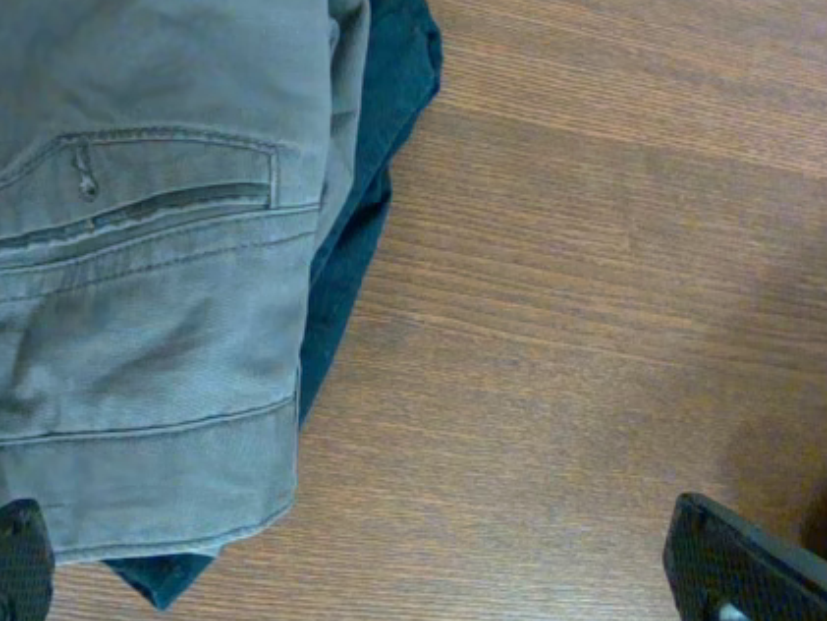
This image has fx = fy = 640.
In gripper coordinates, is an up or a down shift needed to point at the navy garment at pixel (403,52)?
up

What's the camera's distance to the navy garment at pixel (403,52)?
25.2 cm

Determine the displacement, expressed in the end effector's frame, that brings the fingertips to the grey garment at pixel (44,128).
9.5 cm left, 3.6 cm up, 12.3 cm forward

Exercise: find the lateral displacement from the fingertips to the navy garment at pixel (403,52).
1.6 cm right

